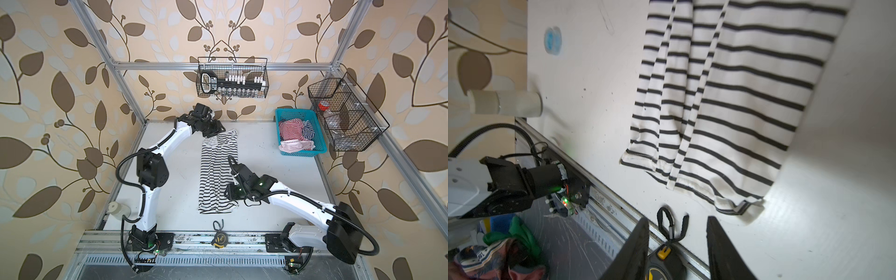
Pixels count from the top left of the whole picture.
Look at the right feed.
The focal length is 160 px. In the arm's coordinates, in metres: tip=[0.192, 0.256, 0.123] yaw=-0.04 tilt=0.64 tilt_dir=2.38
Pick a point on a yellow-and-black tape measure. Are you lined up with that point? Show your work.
Yellow-and-black tape measure: pixel (664, 262)
Going straight down, the gripper lands at: (675, 225)
Offset right in the picture: about 0.012 m (measured parallel to the ground, though from here the point appears left of the landing spot)
Offset up in the picture: about 0.005 m (measured parallel to the ground, though from here the point appears below the landing spot)
Picture right, in the arm's axes = (cos(yaw), sin(yaw)) = (cos(-0.04), sin(-0.04)) = (0.999, -0.040)
Picture up, in the arm's axes = (-sin(yaw), cos(yaw)) = (0.040, 0.999)
Move = offset right * picture right + offset up * picture up = 0.012 * (0.999, -0.040) + 0.005 * (0.040, 0.999) = (0.012, 0.005) m
Goal = tip + move = (0.192, 0.256) + (0.012, 0.005) = (0.204, 0.261) m
Distance to move = sqrt(0.012^2 + 0.005^2) = 0.013 m
Lined up (within 0.02 m)? 0.013 < 0.02, so yes
